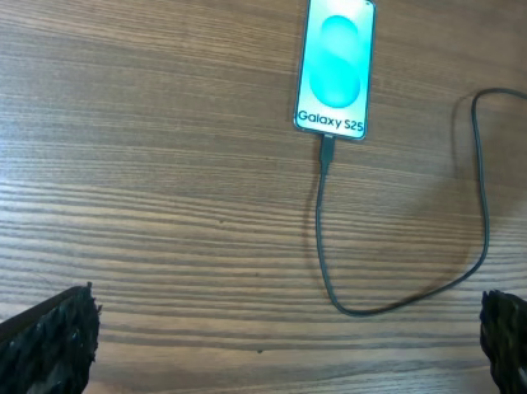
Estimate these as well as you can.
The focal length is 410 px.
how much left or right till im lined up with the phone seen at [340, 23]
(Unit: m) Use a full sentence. The horizontal offset in the image from the tool tip to the phone seen at [340, 23] is 0.04 meters to the right.
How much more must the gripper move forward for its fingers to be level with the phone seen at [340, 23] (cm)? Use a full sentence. The gripper's remaining advance to be level with the phone seen at [340, 23] is 35 centimeters.
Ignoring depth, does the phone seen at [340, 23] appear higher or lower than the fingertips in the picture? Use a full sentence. The phone seen at [340, 23] is higher in the picture.
